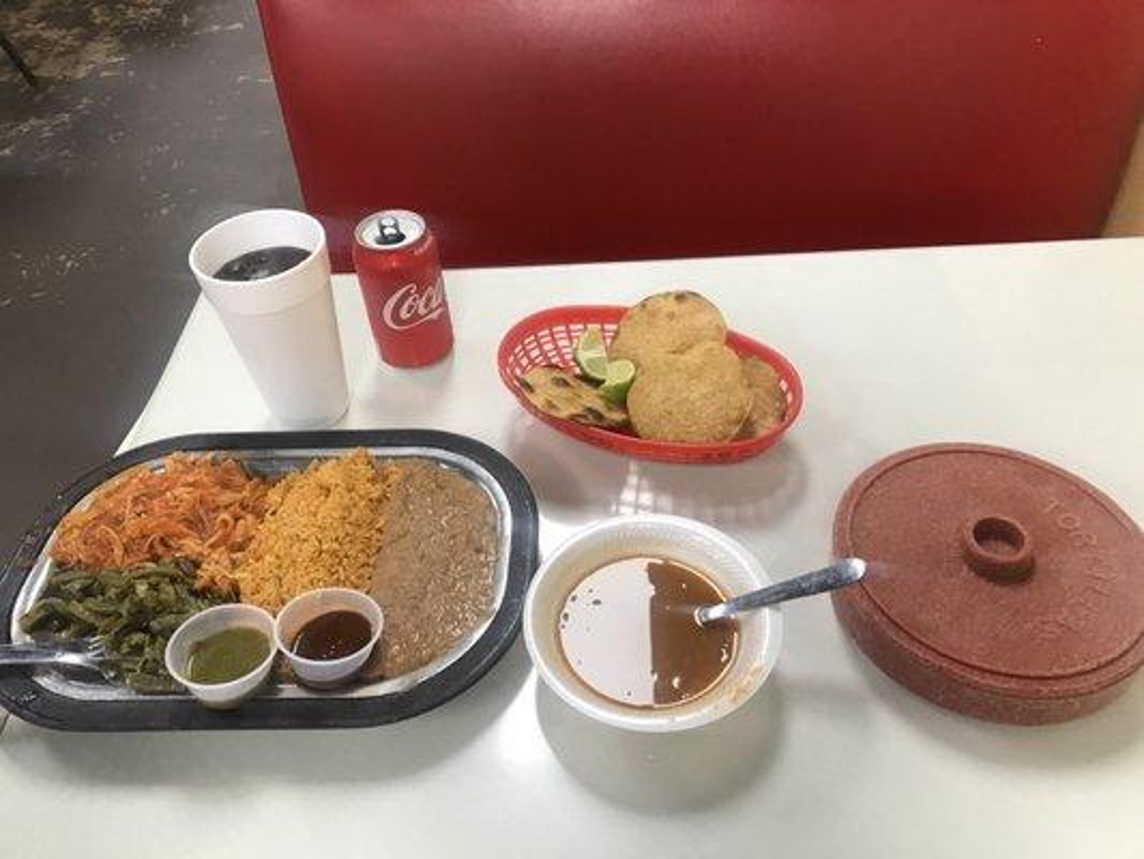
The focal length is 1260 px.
Prompt: Is the coca-cola can located at [402, 288] further back in the scene than point [380, 641]?
Response: Yes.

Prompt: What's the straight distance from point [638, 69] over to the metal spoon located at [786, 591] (inches)? Round it.
Response: Roughly 25 inches.

Prompt: the depth at the small plastic cup of green salsa located at [224, 653] (inches)? Round it.
Response: Roughly 31 inches.

Prompt: please estimate depth for the white styrofoam cup located at [280, 314]
Use inches. Round it.
Response: Roughly 34 inches.

Prompt: What's the camera's distance to the red plastic food basket located at [559, 353] (inches)? Round it.
Response: Roughly 39 inches.

Prompt: Checking: how far is point [638, 69] from my camera right now (inches)? Round it.
Response: Roughly 47 inches.

